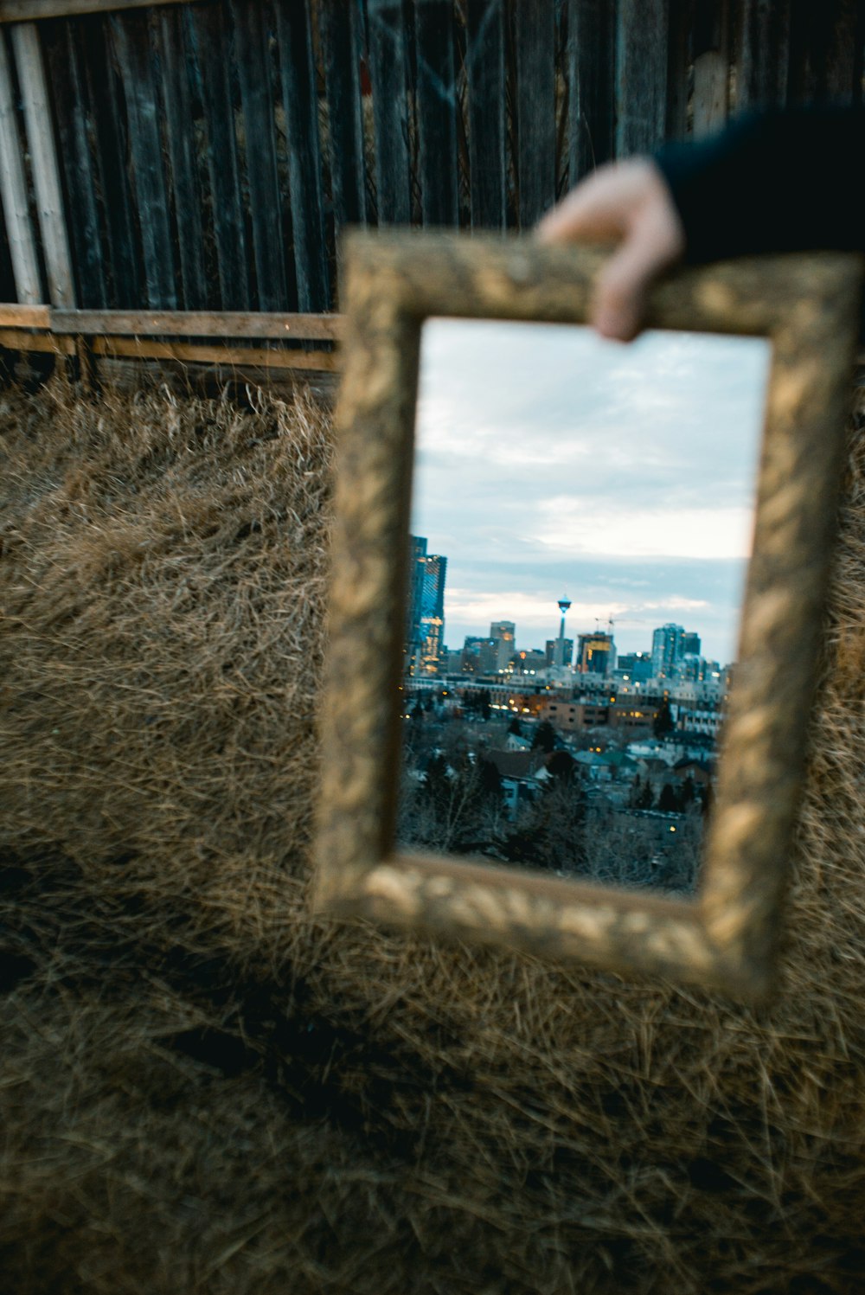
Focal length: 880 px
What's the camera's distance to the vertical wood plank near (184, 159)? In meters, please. 3.52
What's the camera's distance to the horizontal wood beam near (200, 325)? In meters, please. 3.55
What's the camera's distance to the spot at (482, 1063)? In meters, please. 2.08
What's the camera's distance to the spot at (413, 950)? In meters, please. 2.25
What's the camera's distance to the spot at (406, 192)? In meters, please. 3.33
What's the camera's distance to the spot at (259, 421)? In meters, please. 3.50
